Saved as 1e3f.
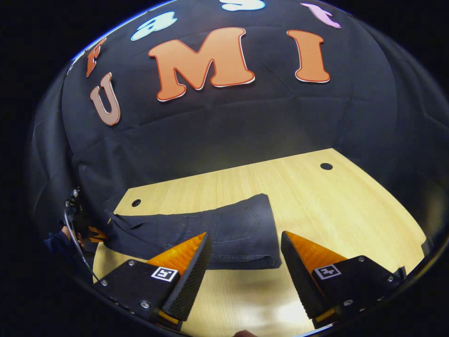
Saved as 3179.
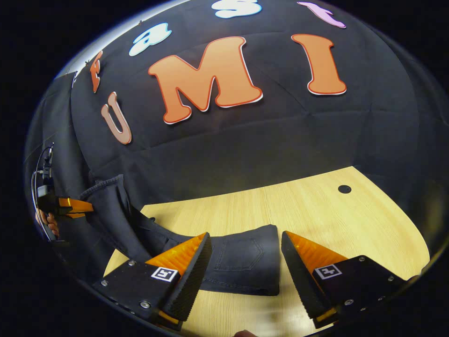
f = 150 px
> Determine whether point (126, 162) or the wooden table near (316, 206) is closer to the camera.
The wooden table near (316, 206).
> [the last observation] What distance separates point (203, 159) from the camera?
~558 millimeters.
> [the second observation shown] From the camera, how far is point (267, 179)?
~573 millimeters.
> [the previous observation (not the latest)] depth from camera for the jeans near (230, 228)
~334 millimeters.
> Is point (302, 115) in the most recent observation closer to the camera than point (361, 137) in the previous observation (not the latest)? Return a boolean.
True
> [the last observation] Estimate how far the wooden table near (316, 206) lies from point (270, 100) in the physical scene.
~407 millimeters.
